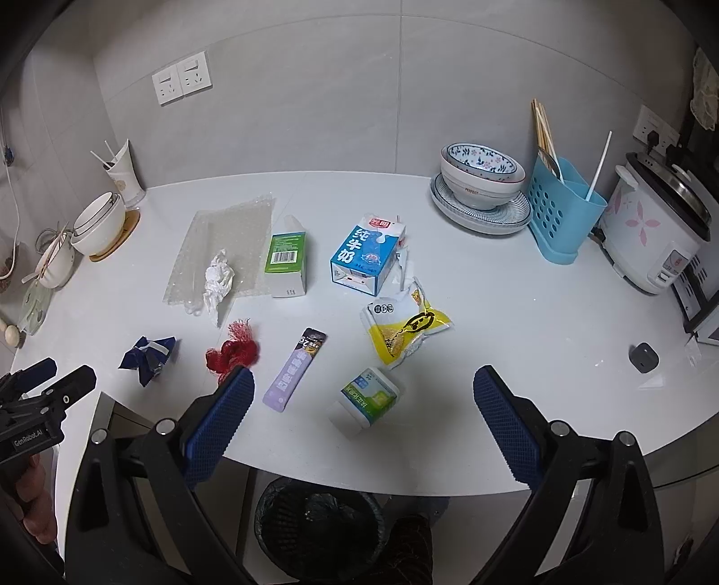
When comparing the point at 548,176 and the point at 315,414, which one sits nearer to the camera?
the point at 315,414

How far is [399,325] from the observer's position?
329 millimetres

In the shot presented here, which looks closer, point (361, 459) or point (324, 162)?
point (361, 459)

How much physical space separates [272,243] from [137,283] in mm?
305

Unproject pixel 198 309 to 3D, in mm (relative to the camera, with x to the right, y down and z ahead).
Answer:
(-243, 24, 351)

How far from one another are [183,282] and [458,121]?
1.841 ft

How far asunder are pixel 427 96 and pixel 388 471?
0.56m

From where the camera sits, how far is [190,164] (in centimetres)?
55.2

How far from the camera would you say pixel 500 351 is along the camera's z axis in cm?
30.7

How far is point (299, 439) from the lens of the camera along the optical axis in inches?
9.97

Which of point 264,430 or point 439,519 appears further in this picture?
point 439,519

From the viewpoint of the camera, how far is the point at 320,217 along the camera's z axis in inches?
18.15

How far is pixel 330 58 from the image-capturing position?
0.36 m

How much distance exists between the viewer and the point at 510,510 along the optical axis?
0.72 metres

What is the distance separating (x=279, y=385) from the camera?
0.28m

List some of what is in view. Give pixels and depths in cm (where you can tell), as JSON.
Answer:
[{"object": "rice cooker", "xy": [656, 230]}, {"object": "bottle", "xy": [369, 398], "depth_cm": 24.0}, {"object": "blue utensil caddy", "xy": [562, 207], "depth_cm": 33.7}]

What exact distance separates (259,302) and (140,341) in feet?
0.68

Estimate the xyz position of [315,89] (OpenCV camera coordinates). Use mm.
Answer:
(-94, -379, 409)
